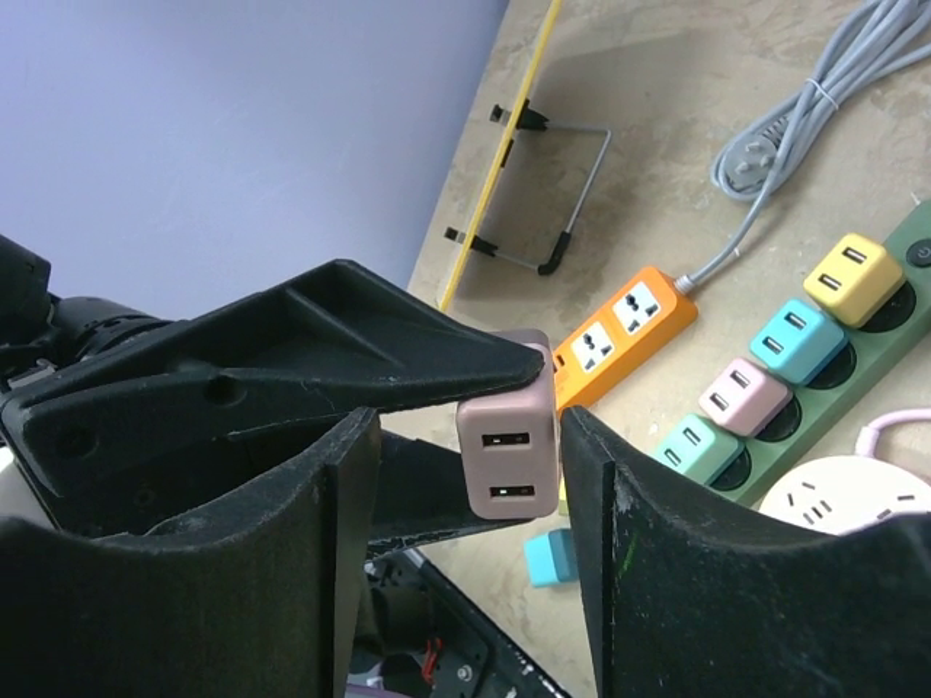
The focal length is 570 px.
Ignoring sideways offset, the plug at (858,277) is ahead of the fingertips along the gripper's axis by 14.2 centimetres.
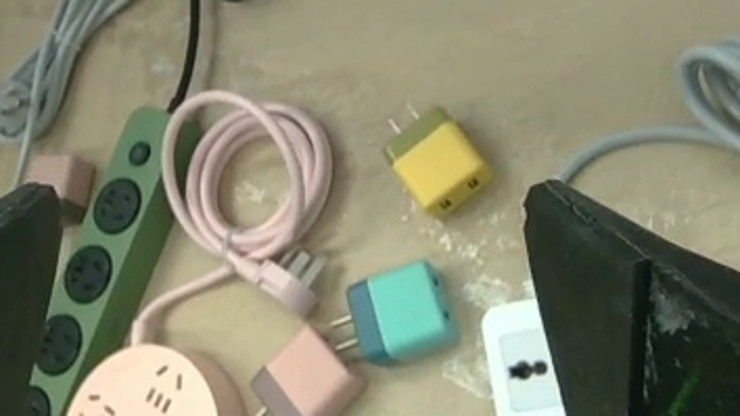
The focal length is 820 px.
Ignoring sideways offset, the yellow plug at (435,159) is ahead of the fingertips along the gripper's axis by 16.7 centimetres.
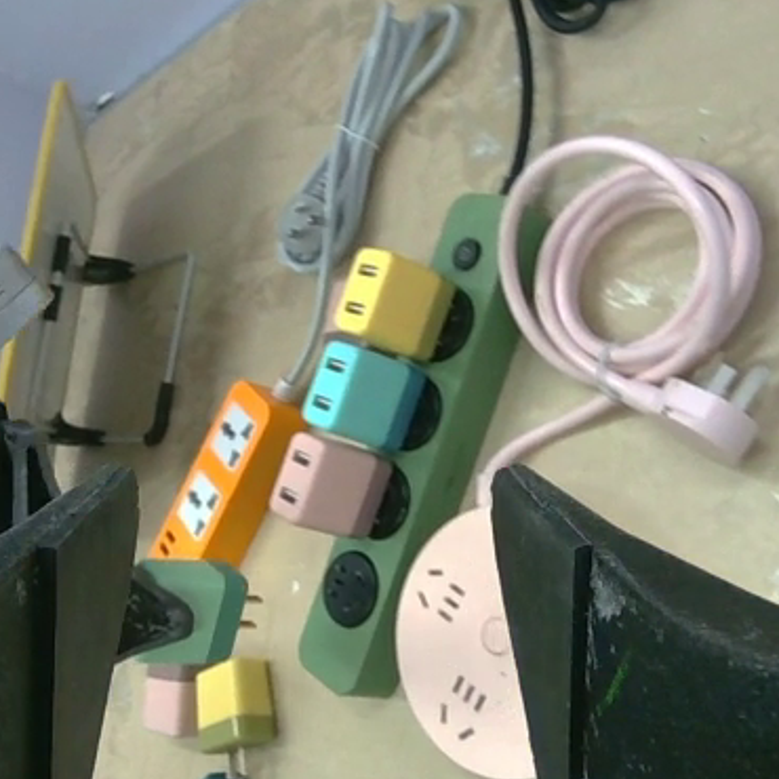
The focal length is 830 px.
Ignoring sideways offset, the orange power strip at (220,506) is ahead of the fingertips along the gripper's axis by 17.7 centimetres.
